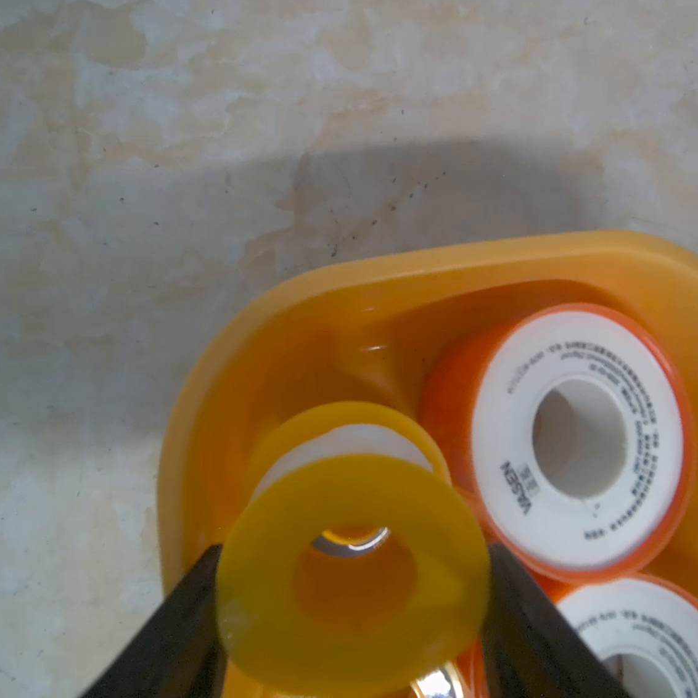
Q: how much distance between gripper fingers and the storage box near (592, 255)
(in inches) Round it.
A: About 4 in straight-line.
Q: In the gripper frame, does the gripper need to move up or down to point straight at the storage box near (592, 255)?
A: You'd move up.
